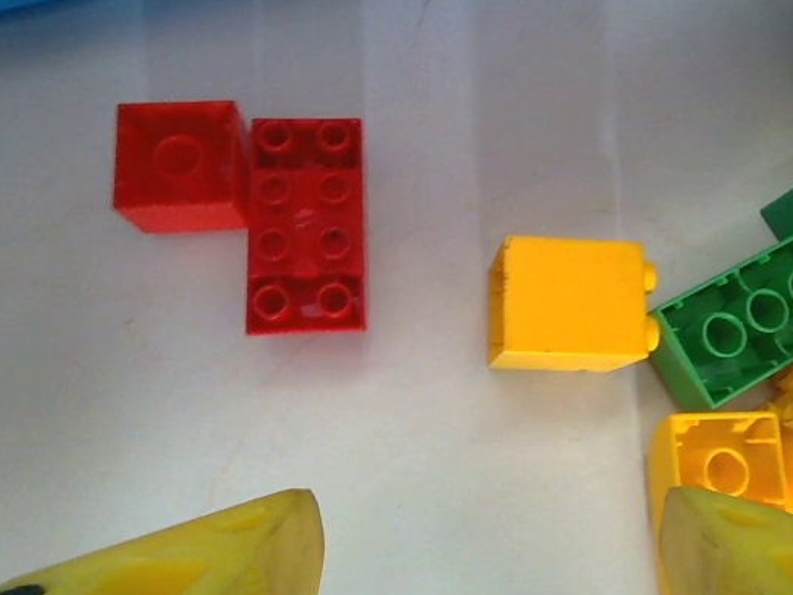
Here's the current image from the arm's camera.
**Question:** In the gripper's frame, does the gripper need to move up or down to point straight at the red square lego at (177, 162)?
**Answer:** Move the gripper up.

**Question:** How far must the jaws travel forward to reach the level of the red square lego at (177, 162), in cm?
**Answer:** Something like 9.2 cm.

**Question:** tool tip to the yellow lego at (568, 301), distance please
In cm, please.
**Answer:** It measures 7.4 cm.

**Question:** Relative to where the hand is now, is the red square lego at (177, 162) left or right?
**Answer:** Left, that's it.

